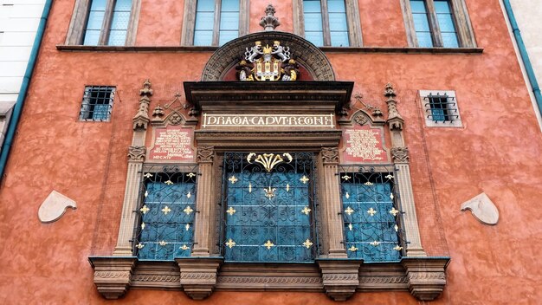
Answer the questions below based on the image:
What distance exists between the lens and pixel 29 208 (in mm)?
10594

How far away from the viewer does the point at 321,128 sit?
37.3ft

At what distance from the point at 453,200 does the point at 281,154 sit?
3213mm

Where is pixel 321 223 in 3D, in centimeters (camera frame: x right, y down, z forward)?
(88, 125, 1046)

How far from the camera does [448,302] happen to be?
9.75 m

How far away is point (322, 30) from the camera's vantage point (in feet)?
42.9

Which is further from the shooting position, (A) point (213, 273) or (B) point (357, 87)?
(B) point (357, 87)

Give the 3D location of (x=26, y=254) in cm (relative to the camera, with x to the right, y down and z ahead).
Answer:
(-414, 172, 1013)

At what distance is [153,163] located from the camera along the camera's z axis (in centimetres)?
1107

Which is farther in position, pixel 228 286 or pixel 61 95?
pixel 61 95

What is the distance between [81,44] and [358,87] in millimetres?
5903

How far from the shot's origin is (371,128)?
454 inches

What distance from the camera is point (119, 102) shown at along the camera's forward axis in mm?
11812

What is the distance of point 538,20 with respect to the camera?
13.1m

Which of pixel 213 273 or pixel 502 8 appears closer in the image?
pixel 213 273

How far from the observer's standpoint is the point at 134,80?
12.1m

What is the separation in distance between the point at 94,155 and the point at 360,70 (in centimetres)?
552

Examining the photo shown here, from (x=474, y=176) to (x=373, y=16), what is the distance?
4227 mm

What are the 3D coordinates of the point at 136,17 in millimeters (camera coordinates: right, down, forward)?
(-2916, -2916, 12977)

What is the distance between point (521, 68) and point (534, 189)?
283cm

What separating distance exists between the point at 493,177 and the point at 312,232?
3567 millimetres
